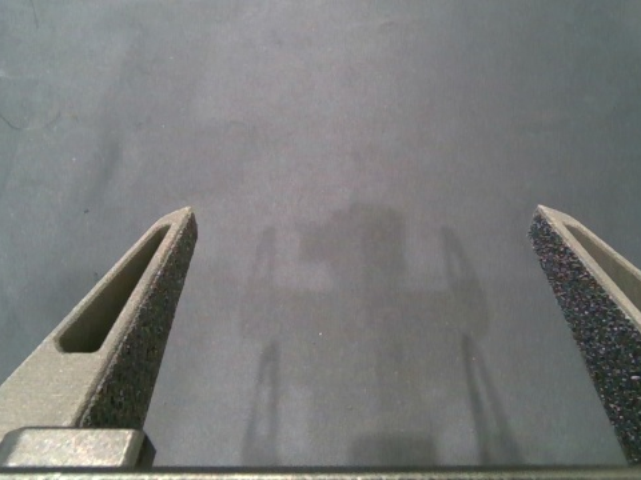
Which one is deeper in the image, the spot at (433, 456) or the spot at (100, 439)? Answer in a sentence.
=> Ranking the spot at (100, 439) and the spot at (433, 456) by depth, the farther comes out as the spot at (433, 456).
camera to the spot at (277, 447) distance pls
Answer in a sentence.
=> The spot at (277, 447) appears at a camera distance of 21.2 cm.
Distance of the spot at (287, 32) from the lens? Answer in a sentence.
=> The photo places the spot at (287, 32) at a depth of 32.3 cm.
